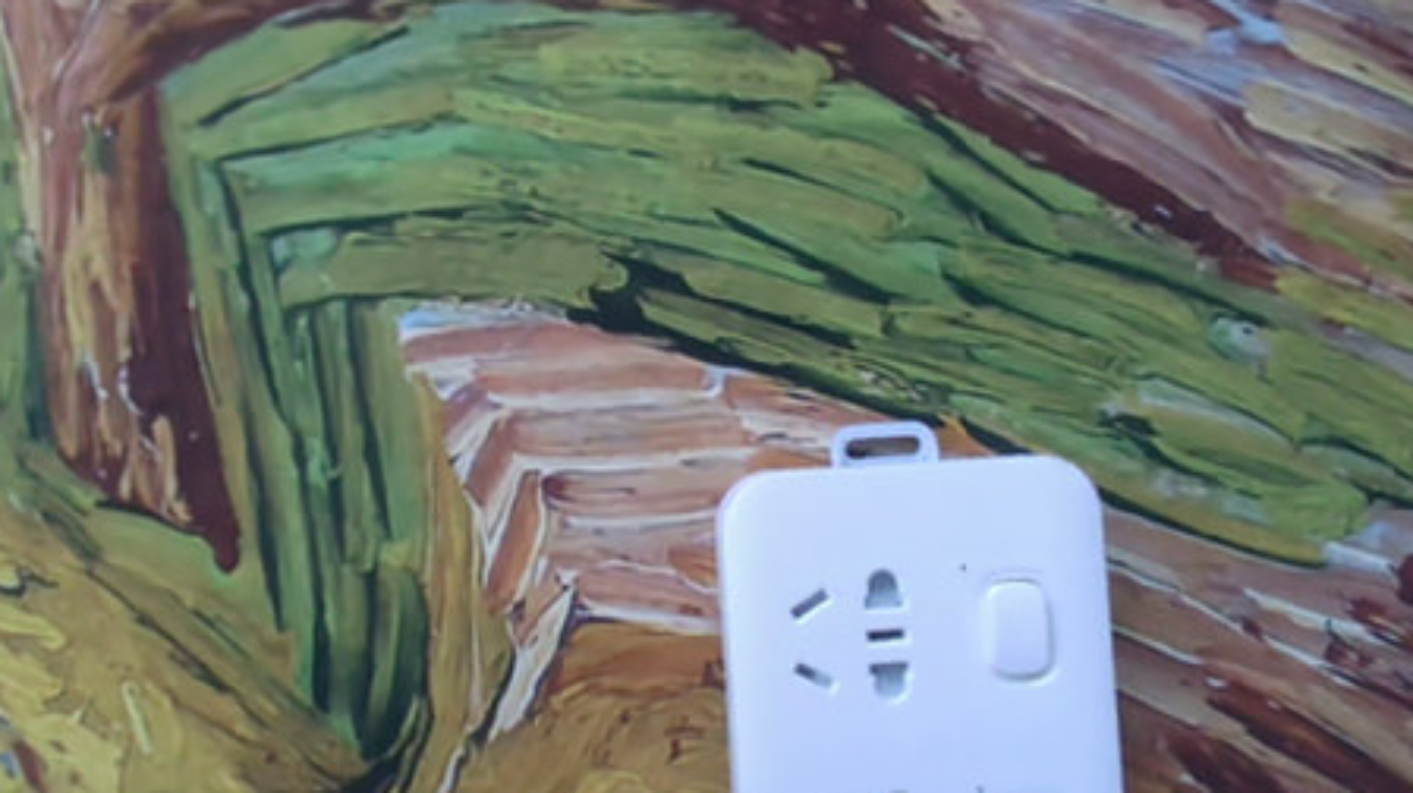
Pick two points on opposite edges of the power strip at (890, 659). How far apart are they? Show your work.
Actual span: about 7.1 cm
Edge pixels: (729, 672), (1109, 642)
Apparent span = sqrt((1109 - 729)^2 + (672 - 642)^2) = 381 px
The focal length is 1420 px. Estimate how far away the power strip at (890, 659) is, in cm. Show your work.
Depth = focal length * actual span / apparent span = 1420 * 7.1 / 381 = 26.5 cm
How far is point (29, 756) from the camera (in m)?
0.286
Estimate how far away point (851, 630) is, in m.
0.262
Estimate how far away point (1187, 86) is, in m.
0.298
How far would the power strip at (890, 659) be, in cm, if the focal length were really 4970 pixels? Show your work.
Depth = focal length * actual span / apparent span = 4970 * 7.1 / 381 = 92.6 cm
